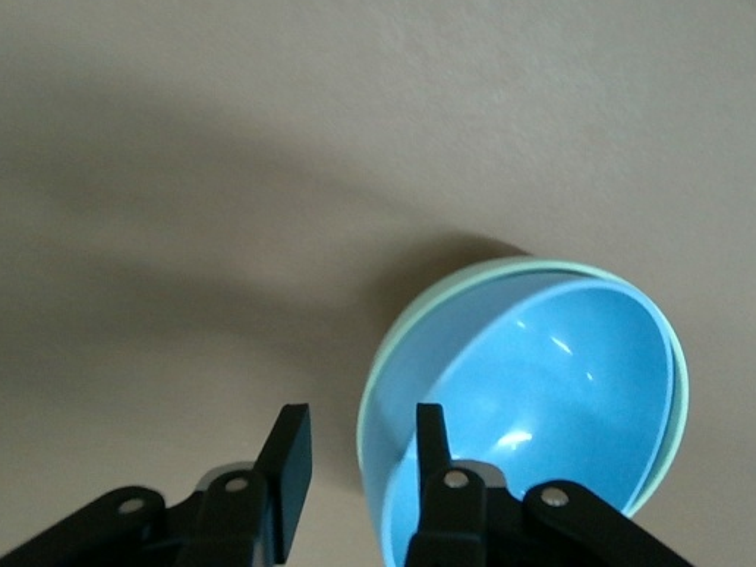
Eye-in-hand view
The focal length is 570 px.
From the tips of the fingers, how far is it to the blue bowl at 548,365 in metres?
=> 0.119 meters
